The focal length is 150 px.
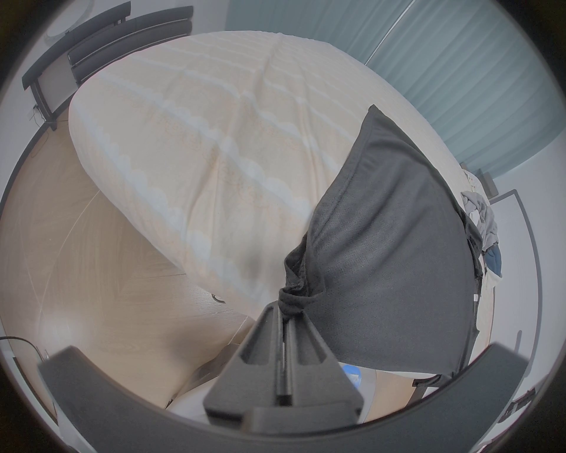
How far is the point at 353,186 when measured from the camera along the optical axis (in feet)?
0.497

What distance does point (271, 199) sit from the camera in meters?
0.120

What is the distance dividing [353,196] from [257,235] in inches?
4.11

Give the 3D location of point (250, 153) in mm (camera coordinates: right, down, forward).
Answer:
(-28, -64, 127)

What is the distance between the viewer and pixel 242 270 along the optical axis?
10.2cm

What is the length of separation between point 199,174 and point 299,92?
0.204 metres

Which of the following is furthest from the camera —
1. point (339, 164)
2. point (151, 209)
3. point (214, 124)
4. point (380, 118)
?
point (380, 118)

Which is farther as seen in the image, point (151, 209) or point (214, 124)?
point (214, 124)

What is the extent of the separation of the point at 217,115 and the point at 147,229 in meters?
0.128

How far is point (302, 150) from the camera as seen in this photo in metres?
0.148

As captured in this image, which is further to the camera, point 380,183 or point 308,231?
point 380,183

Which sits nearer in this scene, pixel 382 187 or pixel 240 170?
pixel 240 170

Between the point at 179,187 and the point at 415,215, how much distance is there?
0.283 metres

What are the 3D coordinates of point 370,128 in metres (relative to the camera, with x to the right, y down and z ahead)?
(0.153, -0.170, 0.214)

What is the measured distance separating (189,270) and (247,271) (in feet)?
0.160

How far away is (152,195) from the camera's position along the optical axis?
0.313 feet

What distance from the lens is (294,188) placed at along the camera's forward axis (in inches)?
5.11

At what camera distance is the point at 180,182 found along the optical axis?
10.2 centimetres

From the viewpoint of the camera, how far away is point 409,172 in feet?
0.686

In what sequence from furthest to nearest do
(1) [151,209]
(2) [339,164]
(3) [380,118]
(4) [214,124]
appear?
1. (3) [380,118]
2. (2) [339,164]
3. (4) [214,124]
4. (1) [151,209]

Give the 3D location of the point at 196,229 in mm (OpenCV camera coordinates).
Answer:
(-61, 2, 100)

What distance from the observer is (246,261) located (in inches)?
4.06

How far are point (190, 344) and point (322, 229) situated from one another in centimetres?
60.3
